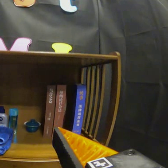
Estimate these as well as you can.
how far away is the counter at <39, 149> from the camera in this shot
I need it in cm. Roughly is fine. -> 47cm
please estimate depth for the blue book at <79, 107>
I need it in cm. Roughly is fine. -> 61cm
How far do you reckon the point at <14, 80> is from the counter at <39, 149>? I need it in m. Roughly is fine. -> 0.42m
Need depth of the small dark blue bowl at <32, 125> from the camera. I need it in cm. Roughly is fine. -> 61cm
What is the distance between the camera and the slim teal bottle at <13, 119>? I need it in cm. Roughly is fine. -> 56cm
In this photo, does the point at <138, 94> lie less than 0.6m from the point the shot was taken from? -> No
